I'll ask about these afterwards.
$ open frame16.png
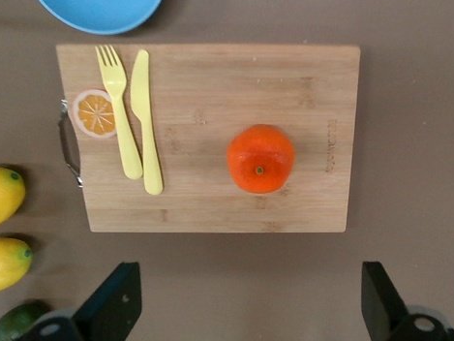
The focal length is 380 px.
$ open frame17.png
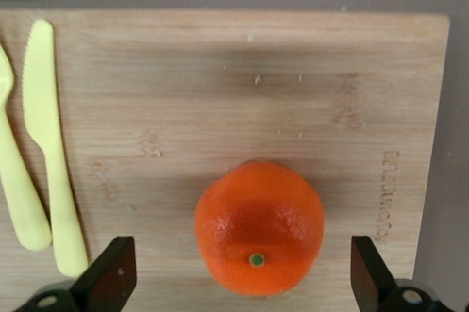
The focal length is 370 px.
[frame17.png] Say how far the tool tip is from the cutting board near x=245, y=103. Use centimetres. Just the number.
8.8

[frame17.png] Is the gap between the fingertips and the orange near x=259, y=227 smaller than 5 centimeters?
yes

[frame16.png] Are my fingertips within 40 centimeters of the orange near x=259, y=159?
yes

